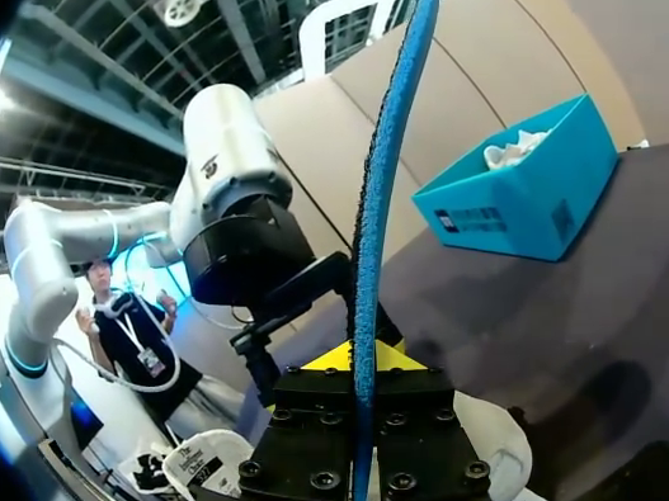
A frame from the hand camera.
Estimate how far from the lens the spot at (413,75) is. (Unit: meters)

0.062 meters

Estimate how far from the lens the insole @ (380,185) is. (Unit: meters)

0.071 meters

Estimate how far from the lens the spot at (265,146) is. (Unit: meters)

0.240 meters

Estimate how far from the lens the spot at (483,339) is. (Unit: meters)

0.266 meters

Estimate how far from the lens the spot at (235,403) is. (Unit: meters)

1.097 meters

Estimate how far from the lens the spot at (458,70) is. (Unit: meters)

1.414 meters

